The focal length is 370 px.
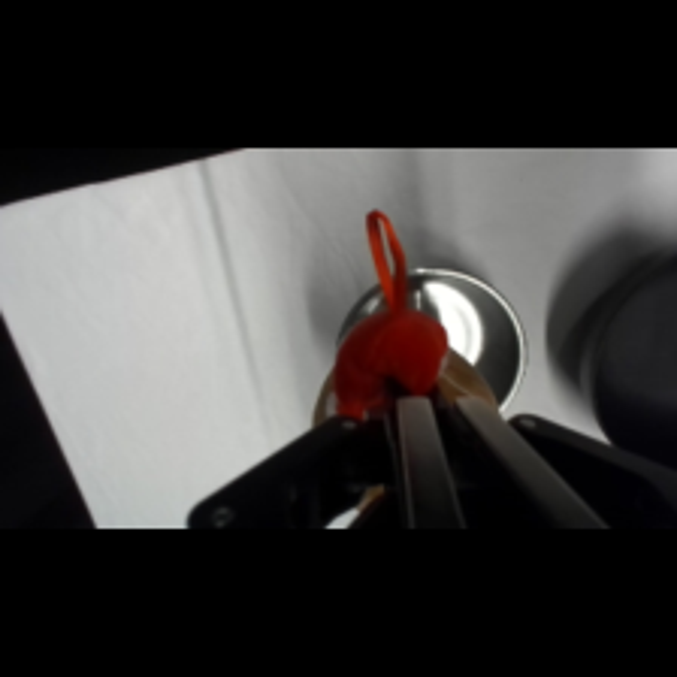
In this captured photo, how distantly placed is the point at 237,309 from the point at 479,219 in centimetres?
20.5

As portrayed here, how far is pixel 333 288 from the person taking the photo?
11.70 inches

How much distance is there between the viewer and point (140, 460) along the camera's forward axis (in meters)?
0.37

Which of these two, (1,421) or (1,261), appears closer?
(1,261)

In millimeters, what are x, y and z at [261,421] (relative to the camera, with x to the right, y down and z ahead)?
(-73, 73, 340)

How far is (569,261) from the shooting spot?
0.895 ft

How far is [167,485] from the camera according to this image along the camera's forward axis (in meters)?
0.37

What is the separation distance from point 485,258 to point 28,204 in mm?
374

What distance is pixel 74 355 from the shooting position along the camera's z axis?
1.116 feet

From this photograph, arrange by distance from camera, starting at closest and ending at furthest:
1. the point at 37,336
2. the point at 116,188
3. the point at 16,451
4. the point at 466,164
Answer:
the point at 466,164
the point at 116,188
the point at 37,336
the point at 16,451

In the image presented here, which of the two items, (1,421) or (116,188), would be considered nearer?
(116,188)

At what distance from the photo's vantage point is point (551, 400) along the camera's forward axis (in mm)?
304

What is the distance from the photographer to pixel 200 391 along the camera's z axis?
33.8 centimetres

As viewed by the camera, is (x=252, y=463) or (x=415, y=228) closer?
(x=415, y=228)

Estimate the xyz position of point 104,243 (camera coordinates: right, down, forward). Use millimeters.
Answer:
(-198, -84, 307)

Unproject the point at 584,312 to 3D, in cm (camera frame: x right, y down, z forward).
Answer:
(18.9, -2.3, 28.2)

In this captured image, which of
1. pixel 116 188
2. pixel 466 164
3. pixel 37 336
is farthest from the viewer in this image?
pixel 37 336

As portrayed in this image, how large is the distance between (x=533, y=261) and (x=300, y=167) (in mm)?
189

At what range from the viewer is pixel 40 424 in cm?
36.8

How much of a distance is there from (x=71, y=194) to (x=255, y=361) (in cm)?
20.1

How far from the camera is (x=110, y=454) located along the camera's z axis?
368mm

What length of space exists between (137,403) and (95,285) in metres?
0.11

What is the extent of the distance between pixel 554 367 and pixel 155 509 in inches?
16.02
